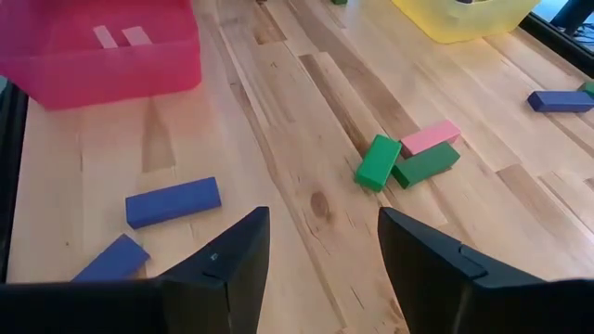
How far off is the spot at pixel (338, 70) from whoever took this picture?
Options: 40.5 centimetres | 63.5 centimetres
40.5 centimetres
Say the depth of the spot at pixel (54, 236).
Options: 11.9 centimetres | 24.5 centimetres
24.5 centimetres
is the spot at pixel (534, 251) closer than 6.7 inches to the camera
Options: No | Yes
No
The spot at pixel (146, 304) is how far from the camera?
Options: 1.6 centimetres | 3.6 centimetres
3.6 centimetres
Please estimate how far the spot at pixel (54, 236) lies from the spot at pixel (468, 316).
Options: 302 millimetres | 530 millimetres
302 millimetres
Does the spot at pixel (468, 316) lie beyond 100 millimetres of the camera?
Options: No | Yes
No
